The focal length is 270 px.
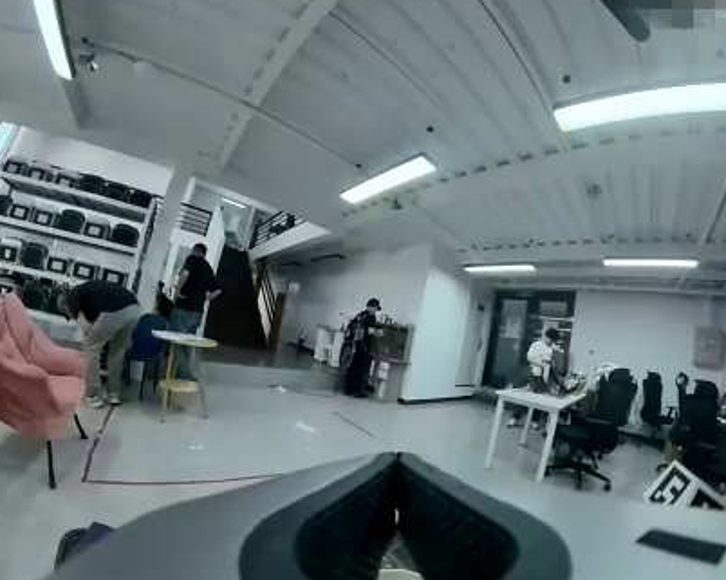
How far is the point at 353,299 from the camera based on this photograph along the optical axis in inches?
217.25

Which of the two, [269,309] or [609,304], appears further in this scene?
[269,309]

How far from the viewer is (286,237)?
5.40 meters

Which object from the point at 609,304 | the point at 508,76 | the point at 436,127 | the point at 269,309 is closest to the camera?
the point at 508,76

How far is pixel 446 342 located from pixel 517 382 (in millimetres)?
2359

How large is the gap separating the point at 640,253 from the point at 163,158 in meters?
6.31

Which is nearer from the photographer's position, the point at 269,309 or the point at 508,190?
the point at 508,190

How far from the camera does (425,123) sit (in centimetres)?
217.9

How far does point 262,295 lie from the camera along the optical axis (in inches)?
230.89

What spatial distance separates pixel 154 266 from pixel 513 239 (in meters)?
4.97

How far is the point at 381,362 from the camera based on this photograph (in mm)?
4395

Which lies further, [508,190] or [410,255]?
[410,255]

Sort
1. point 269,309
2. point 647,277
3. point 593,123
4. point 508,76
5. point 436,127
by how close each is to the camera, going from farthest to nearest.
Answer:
point 269,309, point 647,277, point 436,127, point 508,76, point 593,123

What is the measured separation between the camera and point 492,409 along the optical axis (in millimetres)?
4702

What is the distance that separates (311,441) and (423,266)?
330.7cm

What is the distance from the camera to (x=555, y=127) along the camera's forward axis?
67.75 inches

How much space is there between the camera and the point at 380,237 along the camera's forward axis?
4.96 m

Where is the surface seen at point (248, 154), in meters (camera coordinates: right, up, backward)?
(-1.404, 1.656, -3.131)

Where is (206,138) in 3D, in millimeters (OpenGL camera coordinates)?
(-1828, 1781, -2849)

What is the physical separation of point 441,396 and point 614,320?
11.991 ft

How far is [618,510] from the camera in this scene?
1.20 meters

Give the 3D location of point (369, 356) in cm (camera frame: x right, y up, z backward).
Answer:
(9.2, -108.3, -433.5)

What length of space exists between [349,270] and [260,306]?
6.752 ft
